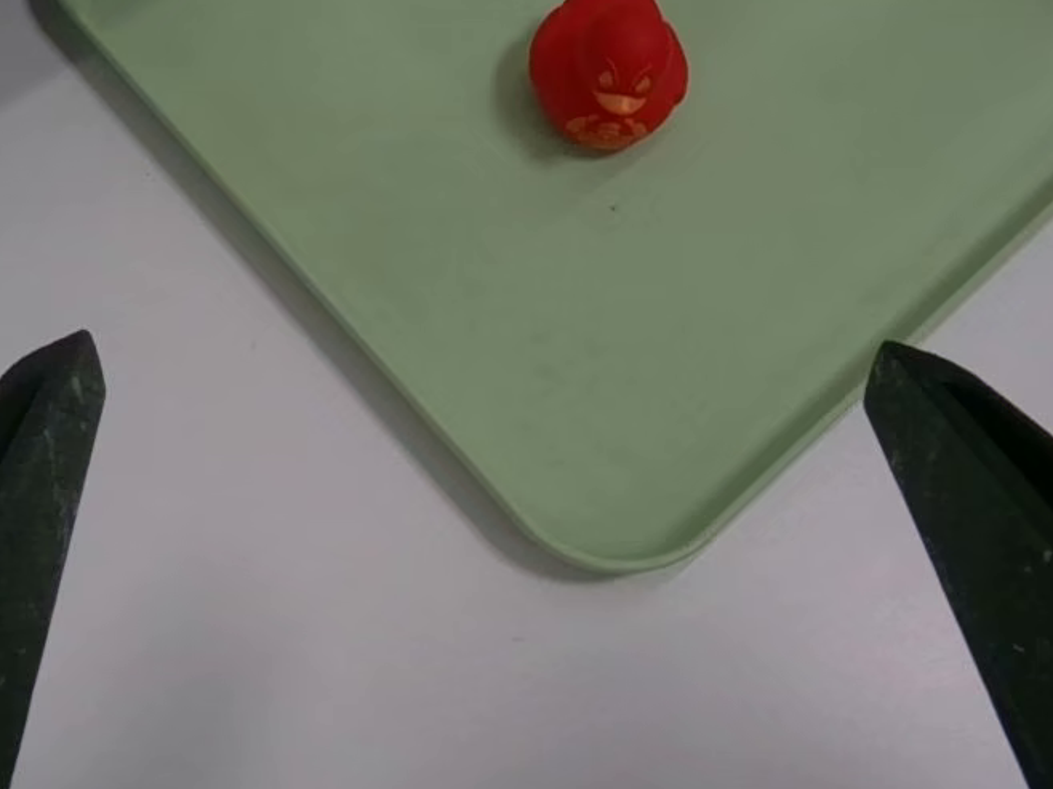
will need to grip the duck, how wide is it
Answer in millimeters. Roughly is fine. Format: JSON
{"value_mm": 42}
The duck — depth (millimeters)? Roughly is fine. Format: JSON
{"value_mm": 281}
